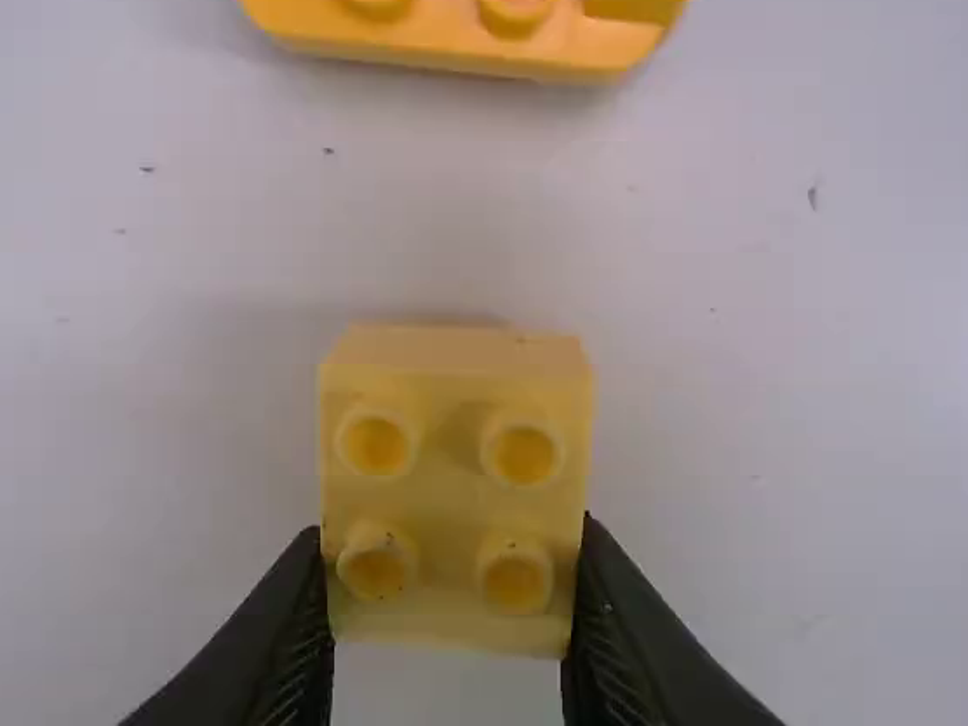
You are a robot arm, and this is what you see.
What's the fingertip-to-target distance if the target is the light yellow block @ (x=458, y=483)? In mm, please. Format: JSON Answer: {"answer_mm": 20}
